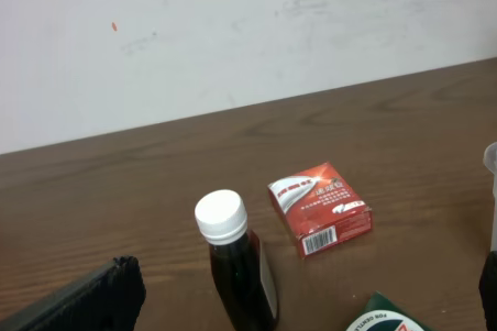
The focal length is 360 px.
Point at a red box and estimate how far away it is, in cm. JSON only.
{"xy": [326, 212], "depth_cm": 31.5}
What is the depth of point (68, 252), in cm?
36.9
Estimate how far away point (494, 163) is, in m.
0.250
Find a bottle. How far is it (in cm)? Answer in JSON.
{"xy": [242, 277], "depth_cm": 23.1}
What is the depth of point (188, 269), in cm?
32.5
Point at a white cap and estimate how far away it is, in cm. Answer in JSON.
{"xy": [220, 211], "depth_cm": 22.0}
